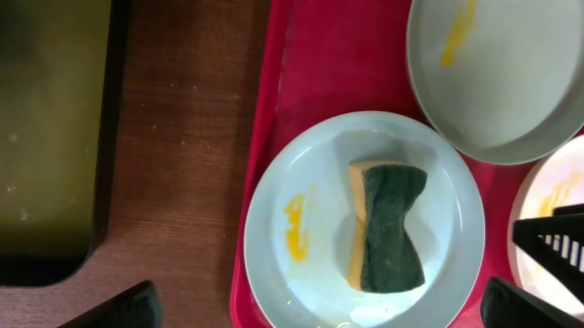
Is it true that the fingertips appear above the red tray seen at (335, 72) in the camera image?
no

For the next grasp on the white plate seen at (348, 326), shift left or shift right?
right

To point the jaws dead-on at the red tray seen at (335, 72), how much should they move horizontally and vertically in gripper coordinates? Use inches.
right by 0.4 in / up by 1.5 in

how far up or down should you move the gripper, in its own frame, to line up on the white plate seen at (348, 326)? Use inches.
down by 5.6 in

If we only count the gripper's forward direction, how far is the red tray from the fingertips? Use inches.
about 7.5 in

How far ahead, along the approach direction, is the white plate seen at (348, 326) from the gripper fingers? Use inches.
about 4.3 in

